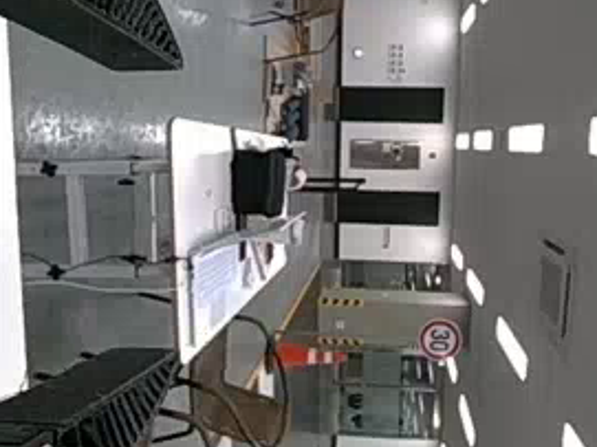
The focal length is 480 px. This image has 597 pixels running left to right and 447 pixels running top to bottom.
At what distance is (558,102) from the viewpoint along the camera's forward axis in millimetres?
3922

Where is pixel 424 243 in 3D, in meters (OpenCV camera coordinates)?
(2.421, 0.382, 8.975)

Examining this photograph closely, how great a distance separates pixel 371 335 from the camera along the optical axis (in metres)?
7.944

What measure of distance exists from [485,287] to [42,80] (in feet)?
19.504

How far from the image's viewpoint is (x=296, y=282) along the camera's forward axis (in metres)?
6.777

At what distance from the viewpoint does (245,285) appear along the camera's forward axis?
1.682 metres

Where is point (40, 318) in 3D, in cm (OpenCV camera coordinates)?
(-91.4, 33.8, 183.8)

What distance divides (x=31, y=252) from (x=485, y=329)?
5941mm

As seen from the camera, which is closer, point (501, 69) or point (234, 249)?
point (234, 249)

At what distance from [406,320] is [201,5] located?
6.083 metres

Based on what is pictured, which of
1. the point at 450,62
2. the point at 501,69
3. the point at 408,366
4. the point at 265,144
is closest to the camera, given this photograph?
the point at 265,144

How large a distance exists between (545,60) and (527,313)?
99.19 inches

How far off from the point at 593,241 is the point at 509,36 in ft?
10.910

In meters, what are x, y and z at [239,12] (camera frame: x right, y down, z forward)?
(-0.463, -1.684, 3.814)

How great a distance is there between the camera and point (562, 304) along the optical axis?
12.136 ft

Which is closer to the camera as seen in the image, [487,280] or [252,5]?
[252,5]

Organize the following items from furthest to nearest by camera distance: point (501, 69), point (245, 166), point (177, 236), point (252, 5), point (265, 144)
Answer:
point (501, 69)
point (252, 5)
point (265, 144)
point (245, 166)
point (177, 236)

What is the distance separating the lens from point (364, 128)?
8.872 meters

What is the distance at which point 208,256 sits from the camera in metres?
1.303

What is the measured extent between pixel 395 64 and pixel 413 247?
11.375 ft

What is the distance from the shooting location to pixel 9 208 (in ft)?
1.925

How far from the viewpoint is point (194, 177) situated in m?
1.250

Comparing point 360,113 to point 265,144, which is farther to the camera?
point 360,113
